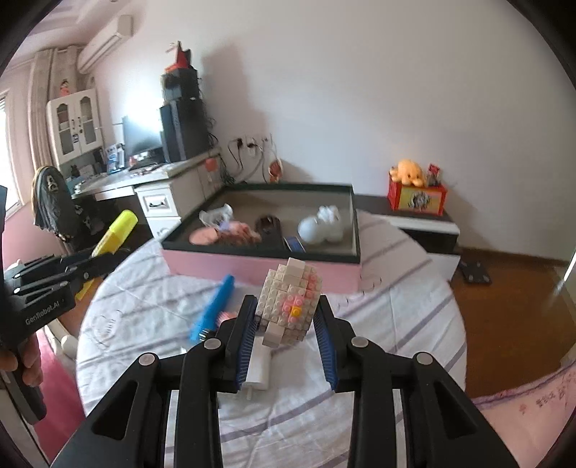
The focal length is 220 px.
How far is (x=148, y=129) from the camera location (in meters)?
1.214

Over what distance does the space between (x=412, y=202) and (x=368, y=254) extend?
94.9cm

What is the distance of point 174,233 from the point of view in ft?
1.048

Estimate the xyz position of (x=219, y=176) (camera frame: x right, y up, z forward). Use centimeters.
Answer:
(-37.5, 40.8, 120.9)

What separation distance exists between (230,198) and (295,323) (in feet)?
1.389

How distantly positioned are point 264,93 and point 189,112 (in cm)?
45.4

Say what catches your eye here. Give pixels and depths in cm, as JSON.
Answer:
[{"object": "striped tablecloth", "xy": [396, 313], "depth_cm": 22.0}, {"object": "blue highlighter", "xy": [212, 310], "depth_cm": 23.2}, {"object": "white figurine", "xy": [320, 229], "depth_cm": 31.6}, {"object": "orange plush", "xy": [408, 172], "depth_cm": 97.0}]

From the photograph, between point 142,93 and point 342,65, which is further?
point 142,93

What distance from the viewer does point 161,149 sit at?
4.396 feet

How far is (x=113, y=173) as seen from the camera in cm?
151.5

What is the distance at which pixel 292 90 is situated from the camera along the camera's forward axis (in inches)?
41.38

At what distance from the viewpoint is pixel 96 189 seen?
1141mm

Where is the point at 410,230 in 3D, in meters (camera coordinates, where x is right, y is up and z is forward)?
(0.617, 0.080, 0.959)

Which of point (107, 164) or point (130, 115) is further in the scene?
point (107, 164)

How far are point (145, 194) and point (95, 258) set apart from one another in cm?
111.3

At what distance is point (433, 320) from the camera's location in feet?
0.659

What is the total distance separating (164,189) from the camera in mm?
987
